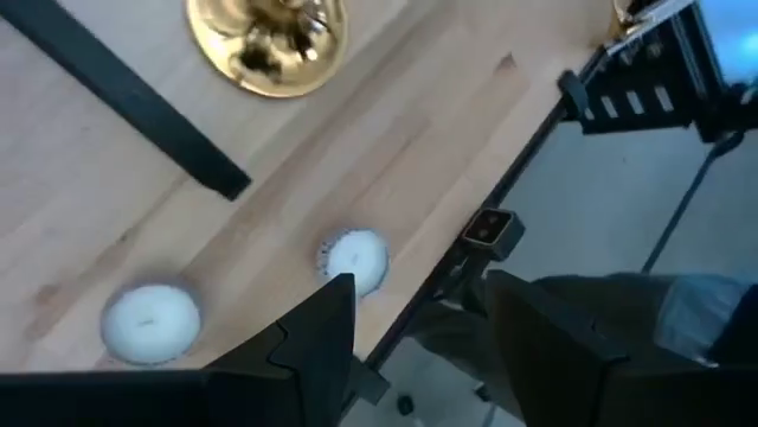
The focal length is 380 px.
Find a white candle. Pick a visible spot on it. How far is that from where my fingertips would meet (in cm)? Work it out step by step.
Where the fingertips would meet: pixel (417, 284), depth ≈ 11.0 cm
White candle: pixel (151, 319), depth ≈ 25.5 cm
Forward = object depth − fingertip depth = 25.5 − 11.0 = 14.5 cm
Right of the fingertips ≈ -16.5 cm
Down from the fingertips ≈ 4.9 cm
Total distance = √(forward² + right² + down²) = √(14.5² + (-16.5)² + 4.9²) = 22.5 cm
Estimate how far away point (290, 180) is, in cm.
32.5
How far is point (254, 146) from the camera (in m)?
0.17
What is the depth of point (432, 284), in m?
0.41
